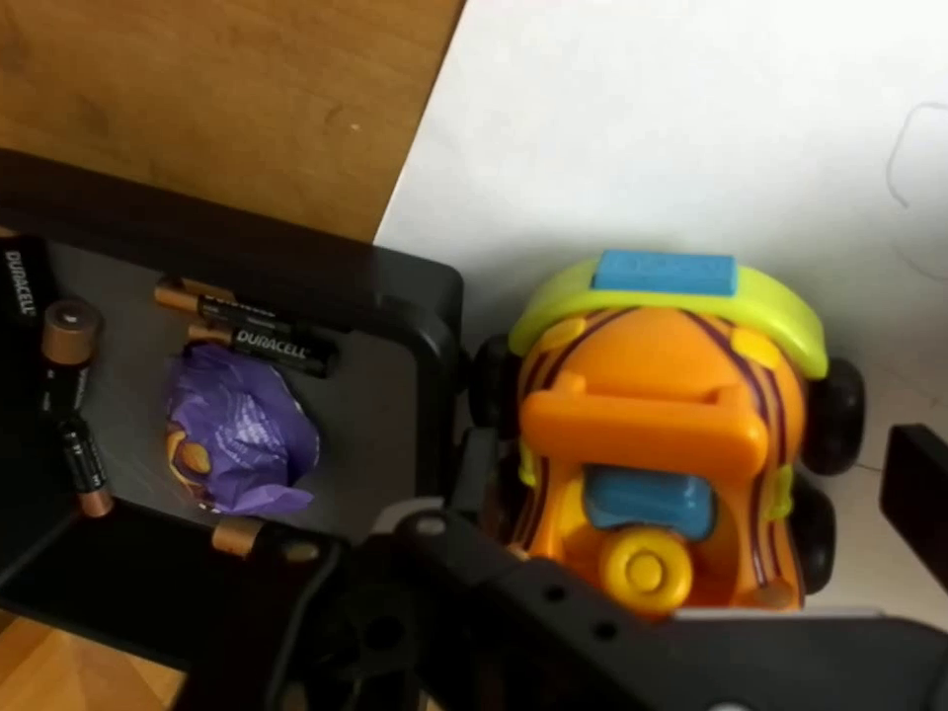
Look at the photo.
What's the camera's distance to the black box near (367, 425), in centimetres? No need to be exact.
24 centimetres
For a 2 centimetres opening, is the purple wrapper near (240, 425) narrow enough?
No
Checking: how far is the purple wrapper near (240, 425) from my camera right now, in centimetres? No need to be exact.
22 centimetres
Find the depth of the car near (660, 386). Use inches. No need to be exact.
6 inches
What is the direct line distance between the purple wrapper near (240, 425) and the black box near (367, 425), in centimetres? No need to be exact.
4 centimetres
